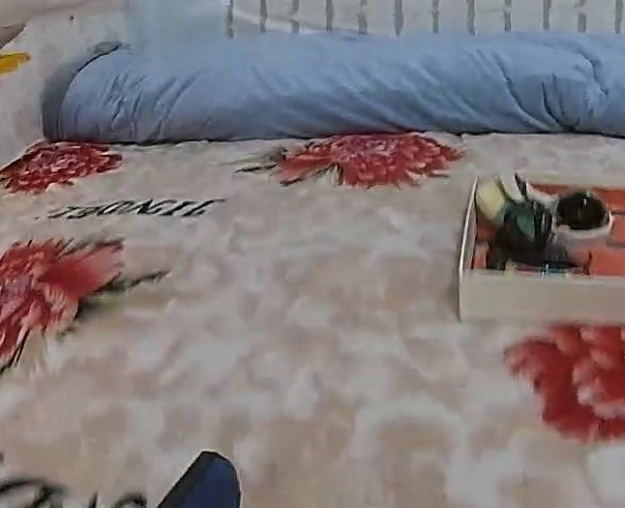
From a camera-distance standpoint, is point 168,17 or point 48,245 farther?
point 168,17

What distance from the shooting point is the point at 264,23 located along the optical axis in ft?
4.442

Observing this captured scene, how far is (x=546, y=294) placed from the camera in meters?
0.353

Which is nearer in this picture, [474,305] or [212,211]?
[474,305]

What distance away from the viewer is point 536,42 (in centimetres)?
93.8

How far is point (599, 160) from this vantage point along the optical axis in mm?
712

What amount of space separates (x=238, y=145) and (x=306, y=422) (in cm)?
70.8

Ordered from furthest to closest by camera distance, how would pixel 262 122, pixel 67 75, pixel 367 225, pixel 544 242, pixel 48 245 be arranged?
1. pixel 67 75
2. pixel 262 122
3. pixel 48 245
4. pixel 367 225
5. pixel 544 242

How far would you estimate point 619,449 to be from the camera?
0.811ft

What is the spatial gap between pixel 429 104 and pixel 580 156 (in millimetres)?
253

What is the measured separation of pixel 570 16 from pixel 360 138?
0.643 m

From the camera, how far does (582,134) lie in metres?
0.849

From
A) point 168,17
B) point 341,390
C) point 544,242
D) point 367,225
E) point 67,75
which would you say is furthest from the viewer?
point 168,17

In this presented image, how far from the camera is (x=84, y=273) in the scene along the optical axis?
51.7 cm

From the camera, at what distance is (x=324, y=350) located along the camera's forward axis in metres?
0.363

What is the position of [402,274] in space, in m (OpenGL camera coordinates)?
(0.068, -0.015, -0.448)

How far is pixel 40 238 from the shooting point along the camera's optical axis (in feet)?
2.117

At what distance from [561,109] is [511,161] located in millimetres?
189

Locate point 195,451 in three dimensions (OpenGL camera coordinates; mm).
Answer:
(-63, -96, -288)

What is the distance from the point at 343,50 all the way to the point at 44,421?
810 mm

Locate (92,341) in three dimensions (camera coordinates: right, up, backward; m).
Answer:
(-0.160, -0.058, -0.404)

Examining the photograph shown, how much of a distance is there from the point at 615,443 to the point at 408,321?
16.3 centimetres

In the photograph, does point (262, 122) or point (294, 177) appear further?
point (262, 122)
